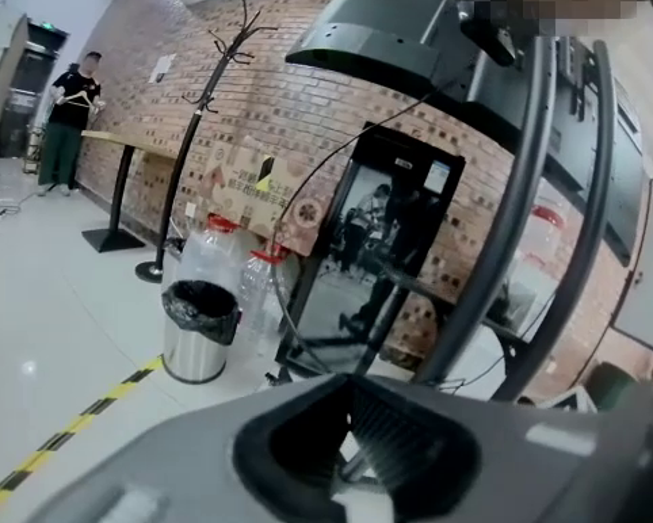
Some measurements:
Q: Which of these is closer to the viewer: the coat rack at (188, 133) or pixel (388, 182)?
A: Going with pixel (388, 182).
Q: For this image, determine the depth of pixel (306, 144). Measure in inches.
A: Looks like 40.6 inches.
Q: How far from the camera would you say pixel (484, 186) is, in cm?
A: Maybe 86.5 centimeters.
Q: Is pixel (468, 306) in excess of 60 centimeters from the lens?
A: No.
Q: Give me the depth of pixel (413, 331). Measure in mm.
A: Roughly 1017 millimeters from the viewpoint.
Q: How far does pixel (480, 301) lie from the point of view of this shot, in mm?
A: The depth is 238 millimeters.
